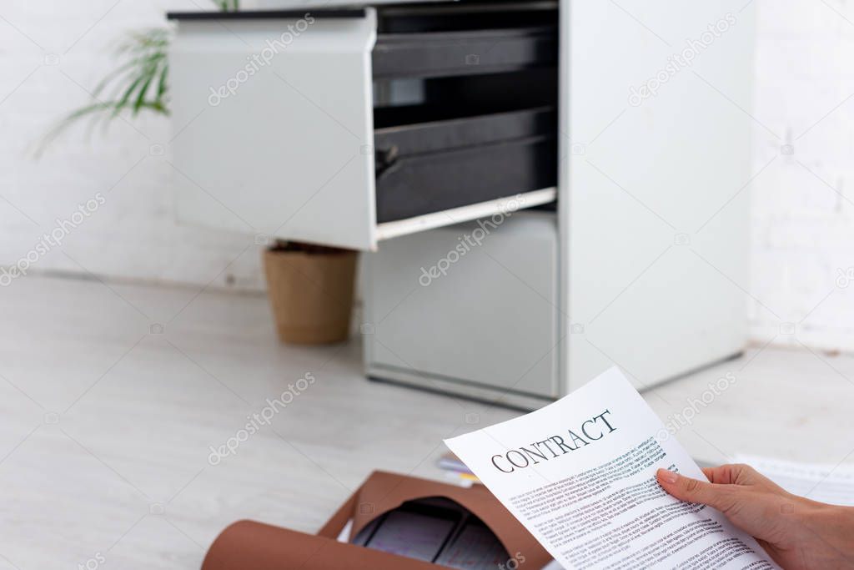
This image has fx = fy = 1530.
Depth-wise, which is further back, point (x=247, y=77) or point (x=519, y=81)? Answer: point (x=519, y=81)
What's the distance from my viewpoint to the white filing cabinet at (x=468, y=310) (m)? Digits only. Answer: 3.01
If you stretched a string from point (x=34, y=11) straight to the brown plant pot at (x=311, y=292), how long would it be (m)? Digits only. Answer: 1.39
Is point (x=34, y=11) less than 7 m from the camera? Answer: Yes
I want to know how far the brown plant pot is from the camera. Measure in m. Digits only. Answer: 3.44
